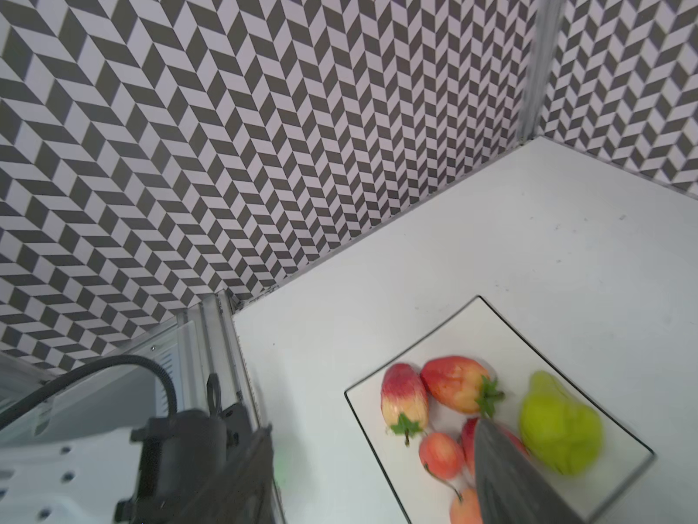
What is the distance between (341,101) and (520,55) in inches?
14.96

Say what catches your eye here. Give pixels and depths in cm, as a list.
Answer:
- lumpy light-green fruit (559, 426): 25.7 cm
- black-rimmed white plate (414, 352): 38.2 cm
- fake fruits (456, 383): 31.9 cm

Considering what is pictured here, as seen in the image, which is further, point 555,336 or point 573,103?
point 573,103

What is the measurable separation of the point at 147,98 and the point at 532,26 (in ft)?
2.115

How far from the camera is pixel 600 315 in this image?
0.361 m

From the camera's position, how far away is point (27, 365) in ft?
1.465

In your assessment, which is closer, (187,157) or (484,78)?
(187,157)

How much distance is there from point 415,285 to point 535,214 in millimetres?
237

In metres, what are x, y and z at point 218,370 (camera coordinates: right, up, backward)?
(-0.188, -0.148, -0.420)

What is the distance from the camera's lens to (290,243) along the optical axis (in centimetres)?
56.2

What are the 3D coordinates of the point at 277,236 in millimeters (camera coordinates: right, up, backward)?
(-130, 43, -539)

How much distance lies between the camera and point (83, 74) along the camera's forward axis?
31.2 cm

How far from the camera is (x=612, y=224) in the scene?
1.461 ft

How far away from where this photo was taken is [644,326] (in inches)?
13.50

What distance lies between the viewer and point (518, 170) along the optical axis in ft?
1.837

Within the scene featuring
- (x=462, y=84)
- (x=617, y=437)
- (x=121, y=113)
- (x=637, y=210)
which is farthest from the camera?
(x=462, y=84)

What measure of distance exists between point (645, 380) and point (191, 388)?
1.799ft

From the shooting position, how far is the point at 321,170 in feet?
1.683
